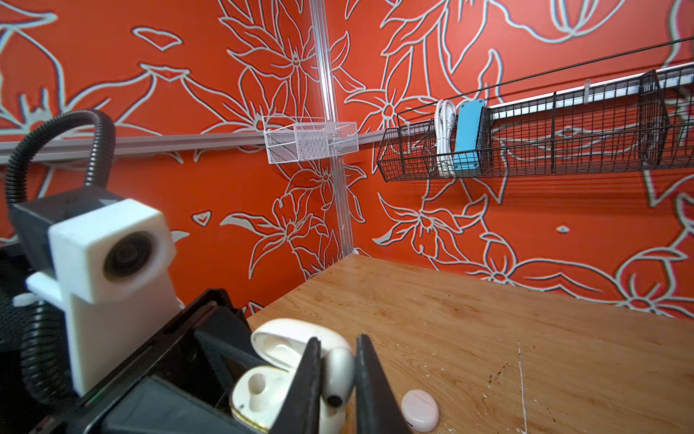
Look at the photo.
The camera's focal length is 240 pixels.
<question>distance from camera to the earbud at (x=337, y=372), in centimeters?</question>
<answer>The depth of the earbud at (x=337, y=372) is 7.5 centimeters.</answer>
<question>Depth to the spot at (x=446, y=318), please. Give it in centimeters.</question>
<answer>The spot at (x=446, y=318) sits 52.3 centimeters from the camera.</answer>
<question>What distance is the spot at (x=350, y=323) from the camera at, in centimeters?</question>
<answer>In this image, the depth of the spot at (x=350, y=323) is roughly 55.1 centimeters.</answer>
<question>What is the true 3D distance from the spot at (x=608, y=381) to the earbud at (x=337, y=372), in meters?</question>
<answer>Measured in 3D, the distance from the spot at (x=608, y=381) to the earbud at (x=337, y=372) is 0.508 meters.</answer>
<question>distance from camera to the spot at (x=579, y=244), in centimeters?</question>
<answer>The spot at (x=579, y=244) lies at roughly 53.2 centimeters from the camera.</answer>
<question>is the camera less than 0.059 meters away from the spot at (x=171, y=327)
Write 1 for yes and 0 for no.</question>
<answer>0</answer>
